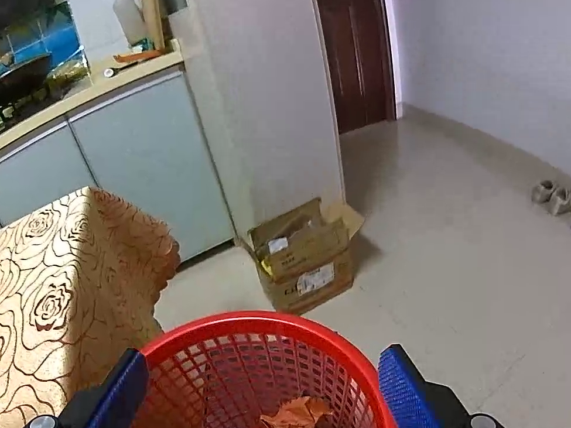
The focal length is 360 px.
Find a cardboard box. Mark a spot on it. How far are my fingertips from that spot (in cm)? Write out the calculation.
Where the fingertips would meet: at (266, 359), depth ≈ 12.9 cm
Cardboard box: at (300, 249), depth ≈ 100.9 cm
Ahead = object depth - fingertip depth = 100.9 - 12.9 = 88.0 cm
Right of the fingertips ≈ 10.2 cm
Down from the fingertips ≈ -6.7 cm
Total distance = sqrt(ahead^2 + right^2 + down^2) = sqrt(88.0^2 + 10.2^2 + (-6.7)^2) = 88.8 cm
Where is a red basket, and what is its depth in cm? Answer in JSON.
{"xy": [219, 371], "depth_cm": 29.2}
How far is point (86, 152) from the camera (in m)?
0.97
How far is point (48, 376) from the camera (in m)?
0.25
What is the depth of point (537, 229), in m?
1.13
